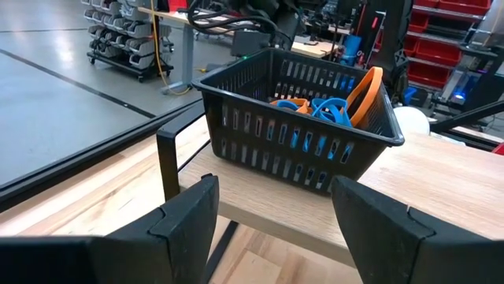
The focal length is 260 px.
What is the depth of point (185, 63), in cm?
287.9
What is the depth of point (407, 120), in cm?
31.8
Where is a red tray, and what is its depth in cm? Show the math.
Position in the image: (438, 52)
Edge pixels: (437, 63), (441, 43)
Span in the image = √((441 - 437)² + (63 - 43)²) = 20 px
Physical span ≈ 26.8 cm
Distance = focal length × physical span / span in the image = 260 × 26.8 / 20 = 348.4 cm
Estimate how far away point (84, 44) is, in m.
3.619
